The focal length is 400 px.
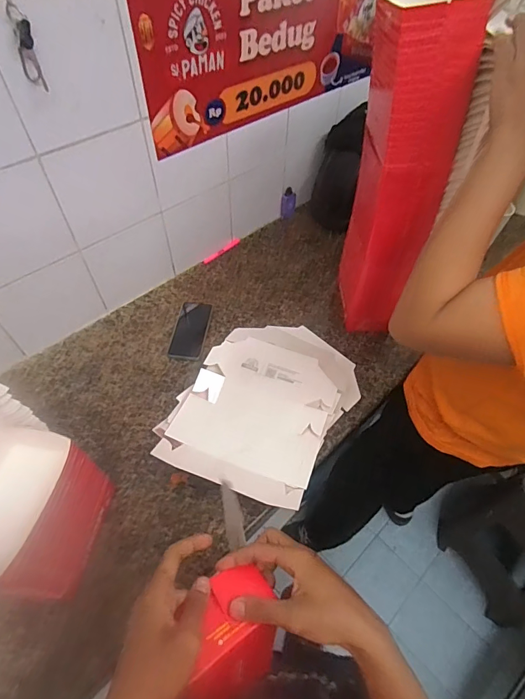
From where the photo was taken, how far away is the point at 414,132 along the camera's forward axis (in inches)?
23.96

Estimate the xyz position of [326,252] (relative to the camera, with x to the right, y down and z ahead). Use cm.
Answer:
(18.6, -28.0, 115.0)

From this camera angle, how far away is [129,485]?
2.525 feet

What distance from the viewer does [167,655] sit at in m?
0.337

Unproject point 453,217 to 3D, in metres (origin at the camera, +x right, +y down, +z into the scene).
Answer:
(0.255, -0.175, 0.523)

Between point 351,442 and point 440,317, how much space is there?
1.032 meters

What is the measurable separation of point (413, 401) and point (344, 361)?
6.90 inches

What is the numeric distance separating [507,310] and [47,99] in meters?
0.729

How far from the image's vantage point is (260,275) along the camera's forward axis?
3.626 ft

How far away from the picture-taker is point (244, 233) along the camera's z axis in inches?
46.17

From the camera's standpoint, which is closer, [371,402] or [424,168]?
[424,168]

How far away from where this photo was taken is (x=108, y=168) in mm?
780

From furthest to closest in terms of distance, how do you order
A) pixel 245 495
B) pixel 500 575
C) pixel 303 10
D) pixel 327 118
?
pixel 500 575, pixel 327 118, pixel 303 10, pixel 245 495

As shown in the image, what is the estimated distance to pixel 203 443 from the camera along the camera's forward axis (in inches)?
30.66

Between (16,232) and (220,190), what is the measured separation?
0.473 m

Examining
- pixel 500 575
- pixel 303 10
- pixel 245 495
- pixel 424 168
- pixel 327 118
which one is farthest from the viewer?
pixel 500 575

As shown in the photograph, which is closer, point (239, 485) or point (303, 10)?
point (239, 485)

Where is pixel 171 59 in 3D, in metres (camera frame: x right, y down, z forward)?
(-0.163, -0.523, 0.729)

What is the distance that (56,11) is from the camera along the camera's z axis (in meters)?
0.568

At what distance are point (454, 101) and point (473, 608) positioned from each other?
1.592 m

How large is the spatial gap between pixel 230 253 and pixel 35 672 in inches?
37.96

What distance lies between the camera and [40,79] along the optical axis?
1.985 feet

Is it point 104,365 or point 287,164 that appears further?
point 287,164
